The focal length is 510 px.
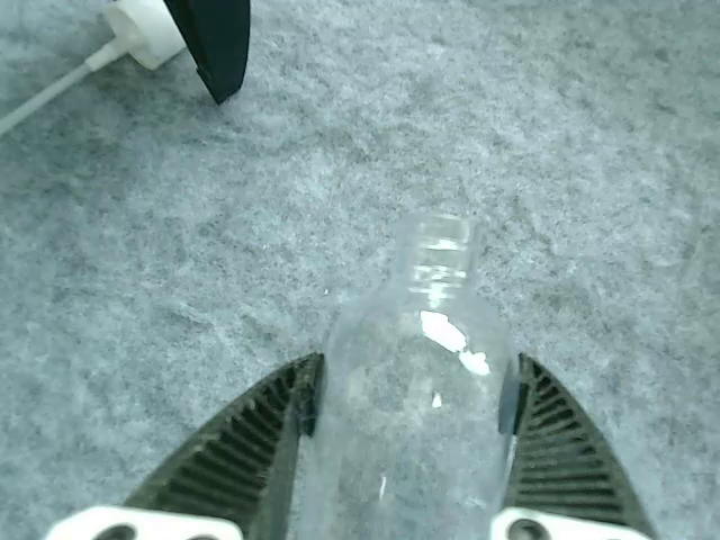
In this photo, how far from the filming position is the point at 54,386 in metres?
0.143

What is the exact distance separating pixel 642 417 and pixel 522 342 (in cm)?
4.2

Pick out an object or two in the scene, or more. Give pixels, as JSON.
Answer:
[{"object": "clear bottle", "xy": [415, 450]}]

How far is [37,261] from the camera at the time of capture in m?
0.154

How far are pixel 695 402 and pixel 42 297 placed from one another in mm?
202

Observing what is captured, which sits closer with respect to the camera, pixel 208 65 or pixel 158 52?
pixel 208 65

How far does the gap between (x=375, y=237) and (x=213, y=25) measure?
78 mm

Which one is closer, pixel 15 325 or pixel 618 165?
pixel 15 325

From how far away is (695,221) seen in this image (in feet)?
0.605

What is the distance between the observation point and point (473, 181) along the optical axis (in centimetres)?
18.1

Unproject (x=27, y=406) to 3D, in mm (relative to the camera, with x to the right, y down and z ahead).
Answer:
(-95, 37, 140)

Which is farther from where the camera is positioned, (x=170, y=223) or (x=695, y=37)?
(x=695, y=37)

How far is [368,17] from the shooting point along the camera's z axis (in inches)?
8.00

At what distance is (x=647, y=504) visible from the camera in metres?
0.147

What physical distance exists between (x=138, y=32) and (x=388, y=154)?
0.096 m

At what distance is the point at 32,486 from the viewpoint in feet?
0.437

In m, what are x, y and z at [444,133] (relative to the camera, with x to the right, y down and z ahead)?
(0.027, -0.051, 0.187)

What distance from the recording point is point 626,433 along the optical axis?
154mm
